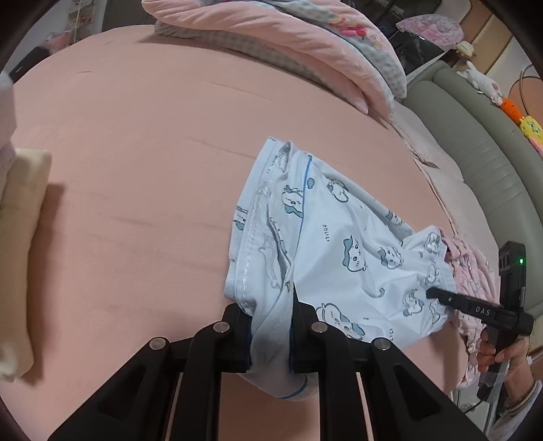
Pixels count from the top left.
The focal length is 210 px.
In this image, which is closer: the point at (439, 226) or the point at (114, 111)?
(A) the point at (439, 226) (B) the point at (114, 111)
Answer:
(B) the point at (114, 111)
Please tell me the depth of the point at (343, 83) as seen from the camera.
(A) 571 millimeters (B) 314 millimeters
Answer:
(A) 571 millimeters
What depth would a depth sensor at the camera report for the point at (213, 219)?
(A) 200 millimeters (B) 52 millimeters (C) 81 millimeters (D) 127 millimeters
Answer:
(A) 200 millimeters
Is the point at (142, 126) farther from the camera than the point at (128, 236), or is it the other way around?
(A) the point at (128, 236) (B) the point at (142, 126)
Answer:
(B) the point at (142, 126)
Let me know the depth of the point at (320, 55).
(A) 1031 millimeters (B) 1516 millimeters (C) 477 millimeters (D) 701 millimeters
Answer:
(C) 477 millimeters
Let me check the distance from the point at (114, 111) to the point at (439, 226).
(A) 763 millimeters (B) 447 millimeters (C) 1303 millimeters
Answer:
(A) 763 millimeters
